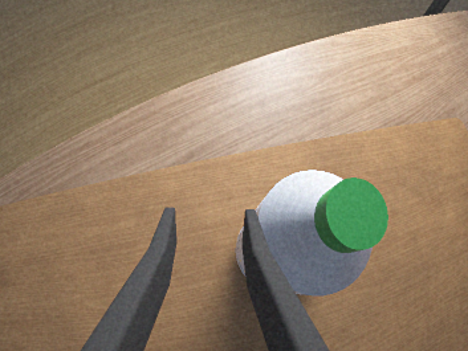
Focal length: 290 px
Along the approach axis only, how far from the fingertips to pixel (371,73)?
Options: 0.112 m | 0.241 m
0.241 m
Along the approach axis only, how far from the fingertips to pixel (9,339) (metres)?
0.011 m
Along the approach axis only, how far from the fingertips to pixel (431,168)?
Options: 1.528 m | 0.707 m | 0.152 m | 0.327 m
0.152 m
Does the bottle appear on the left or right relative to the tool tip?
Options: right | left
right
Do I correct left or right to get aligned with pixel (431,168)?
Options: left | right
right
right of the claw: pixel (371,73)?
Options: Yes | No
Yes
Say the move that gets the fingers lined up with pixel (9,339).
Options: right 0.190 m, then down 0.149 m | left 0.190 m, then down 0.149 m | right 0.190 m, then up 0.149 m | left 0.190 m, then up 0.149 m
left 0.190 m, then down 0.149 m
